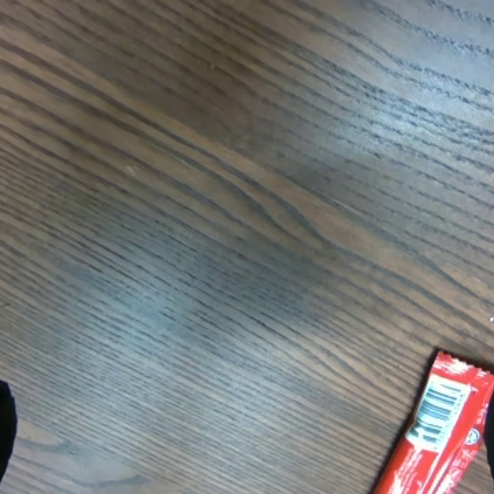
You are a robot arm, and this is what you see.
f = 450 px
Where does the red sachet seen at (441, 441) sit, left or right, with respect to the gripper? Pretty sure it's right.
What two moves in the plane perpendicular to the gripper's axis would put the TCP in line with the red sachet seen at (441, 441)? It's 8.7 cm to the right and 8.7 cm down.
